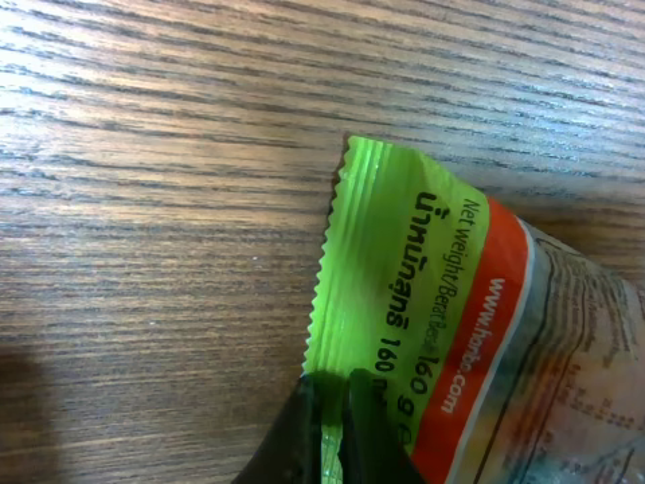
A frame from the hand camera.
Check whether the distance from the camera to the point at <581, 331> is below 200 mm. Yes
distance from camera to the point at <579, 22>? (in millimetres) 88 mm
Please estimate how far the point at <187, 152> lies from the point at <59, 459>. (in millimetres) 66 mm
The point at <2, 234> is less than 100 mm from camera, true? Yes
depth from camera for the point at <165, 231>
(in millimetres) 78 mm
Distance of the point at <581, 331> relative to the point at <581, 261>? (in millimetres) 16 mm
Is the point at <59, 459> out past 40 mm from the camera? Yes
